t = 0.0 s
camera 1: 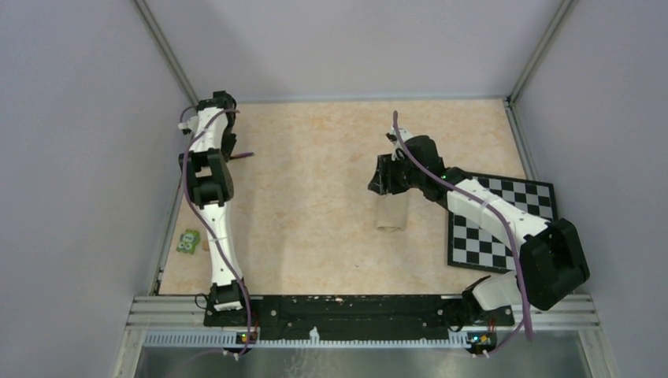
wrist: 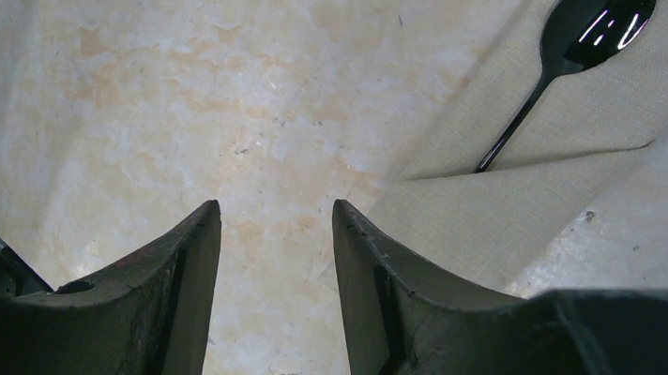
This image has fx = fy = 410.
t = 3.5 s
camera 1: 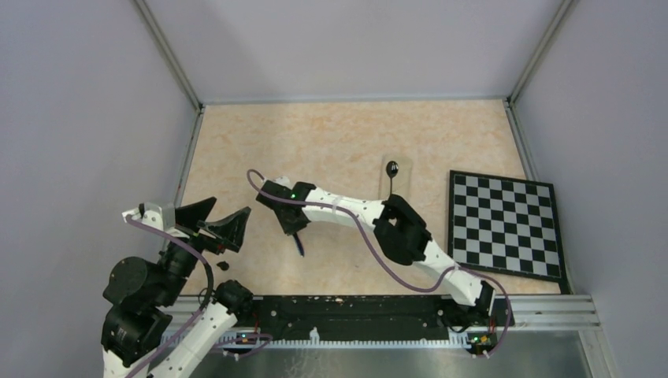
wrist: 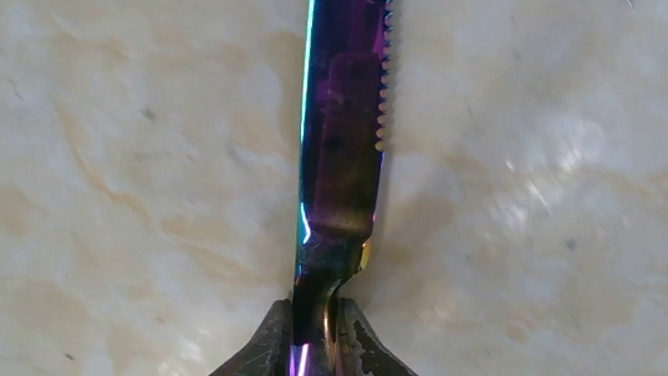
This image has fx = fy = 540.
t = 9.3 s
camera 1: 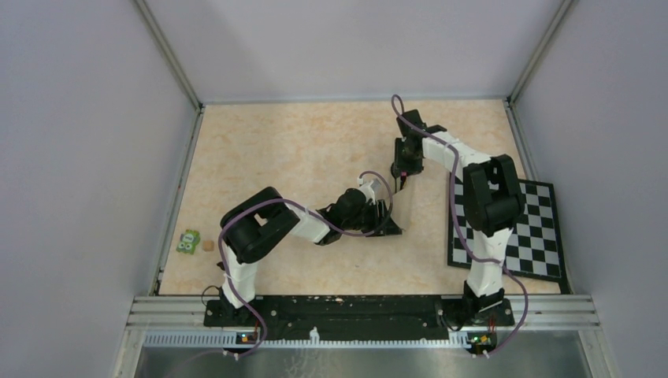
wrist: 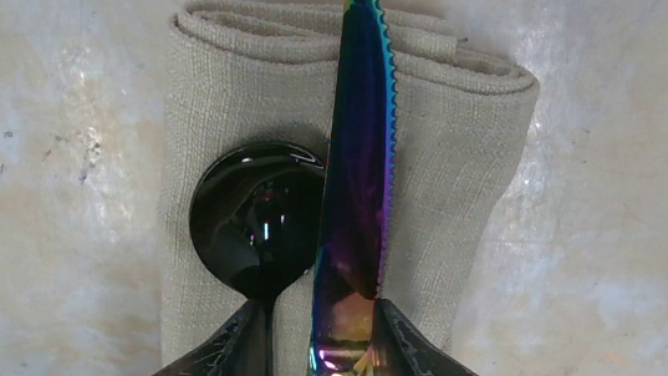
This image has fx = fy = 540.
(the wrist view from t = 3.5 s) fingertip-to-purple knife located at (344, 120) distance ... 5.5 cm
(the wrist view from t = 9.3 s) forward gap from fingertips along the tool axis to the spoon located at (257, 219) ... 1.2 cm
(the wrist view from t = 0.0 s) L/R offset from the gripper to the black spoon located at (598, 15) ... right by 16.0 cm
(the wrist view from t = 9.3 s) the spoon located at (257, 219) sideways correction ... left by 1.5 cm
